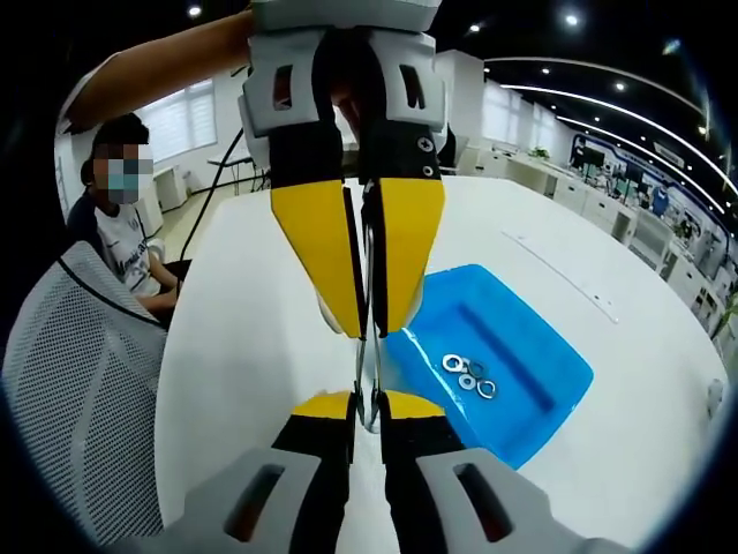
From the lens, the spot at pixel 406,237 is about seven centimetres away.
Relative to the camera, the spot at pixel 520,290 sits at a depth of twenty-nine centimetres.
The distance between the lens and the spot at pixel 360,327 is seven centimetres.
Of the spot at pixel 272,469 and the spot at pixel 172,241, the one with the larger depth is the spot at pixel 172,241.
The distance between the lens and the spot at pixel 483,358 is twenty centimetres.
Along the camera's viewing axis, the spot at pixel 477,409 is sixteen centimetres out.
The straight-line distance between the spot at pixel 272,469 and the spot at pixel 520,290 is thirty-four centimetres.
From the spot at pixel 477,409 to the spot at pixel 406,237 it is sixteen centimetres.
